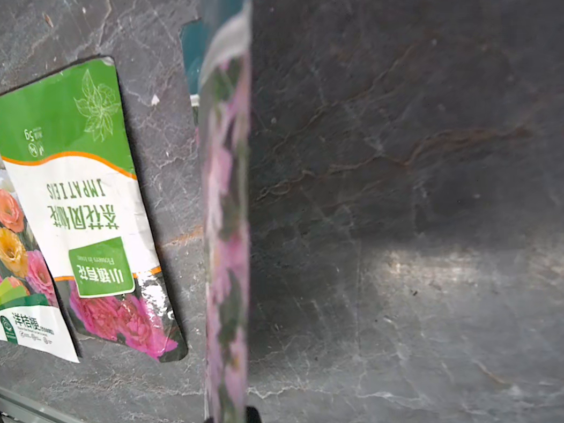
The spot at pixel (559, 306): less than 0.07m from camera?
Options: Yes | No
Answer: No
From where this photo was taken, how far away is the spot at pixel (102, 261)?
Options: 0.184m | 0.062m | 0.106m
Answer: 0.184m
